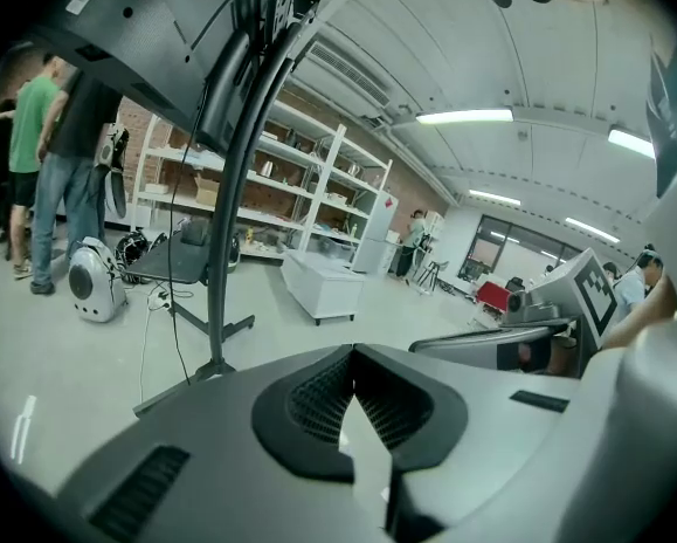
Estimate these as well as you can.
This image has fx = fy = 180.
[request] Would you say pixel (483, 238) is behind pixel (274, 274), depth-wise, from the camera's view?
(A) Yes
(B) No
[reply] A
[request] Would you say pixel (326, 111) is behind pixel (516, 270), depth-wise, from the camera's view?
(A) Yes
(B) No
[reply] B
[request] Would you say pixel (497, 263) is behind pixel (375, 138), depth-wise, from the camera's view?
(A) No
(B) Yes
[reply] B
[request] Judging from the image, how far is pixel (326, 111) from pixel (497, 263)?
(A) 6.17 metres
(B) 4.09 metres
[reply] A
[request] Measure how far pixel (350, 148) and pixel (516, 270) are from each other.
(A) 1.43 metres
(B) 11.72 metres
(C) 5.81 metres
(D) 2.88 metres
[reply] C
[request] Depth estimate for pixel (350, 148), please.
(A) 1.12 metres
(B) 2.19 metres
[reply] B
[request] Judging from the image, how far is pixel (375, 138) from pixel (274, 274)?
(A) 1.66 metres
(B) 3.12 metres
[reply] B
